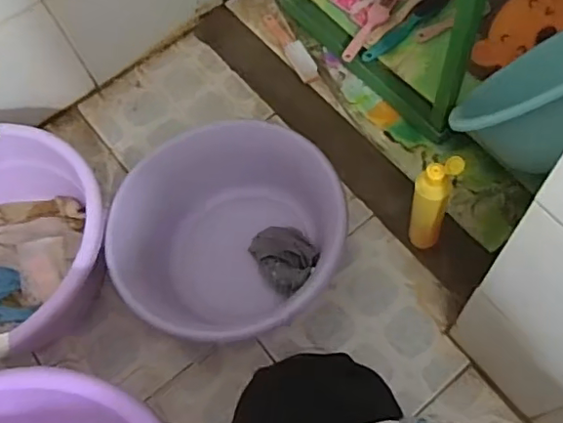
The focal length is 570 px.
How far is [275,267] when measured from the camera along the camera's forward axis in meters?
0.97

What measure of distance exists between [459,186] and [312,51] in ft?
1.35

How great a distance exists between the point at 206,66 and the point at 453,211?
0.58 metres

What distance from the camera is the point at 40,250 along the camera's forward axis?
0.97m

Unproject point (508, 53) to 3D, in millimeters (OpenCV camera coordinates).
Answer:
(437, -302, 1043)

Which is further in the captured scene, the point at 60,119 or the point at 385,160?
the point at 60,119

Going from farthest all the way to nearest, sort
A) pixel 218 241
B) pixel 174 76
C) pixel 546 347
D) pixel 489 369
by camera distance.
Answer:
pixel 174 76 → pixel 218 241 → pixel 489 369 → pixel 546 347

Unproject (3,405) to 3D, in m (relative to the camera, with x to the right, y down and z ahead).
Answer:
(-0.274, 0.195, 0.617)

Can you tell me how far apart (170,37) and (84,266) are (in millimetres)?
579

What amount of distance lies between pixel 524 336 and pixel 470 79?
1.756ft

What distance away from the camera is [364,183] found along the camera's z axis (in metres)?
1.10

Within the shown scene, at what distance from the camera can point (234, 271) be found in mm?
1073

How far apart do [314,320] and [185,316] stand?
208 millimetres

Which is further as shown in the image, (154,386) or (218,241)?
(218,241)

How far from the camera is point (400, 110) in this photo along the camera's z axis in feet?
3.53

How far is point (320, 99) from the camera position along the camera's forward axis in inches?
44.64

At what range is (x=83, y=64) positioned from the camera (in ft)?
3.77

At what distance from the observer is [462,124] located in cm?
85.0

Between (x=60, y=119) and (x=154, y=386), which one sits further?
(x=60, y=119)

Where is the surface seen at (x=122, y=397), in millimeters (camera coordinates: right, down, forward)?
(-148, 177, 572)

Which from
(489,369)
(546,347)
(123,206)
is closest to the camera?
(546,347)

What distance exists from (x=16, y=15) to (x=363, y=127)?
2.056 ft

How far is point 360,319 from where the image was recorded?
0.94 metres
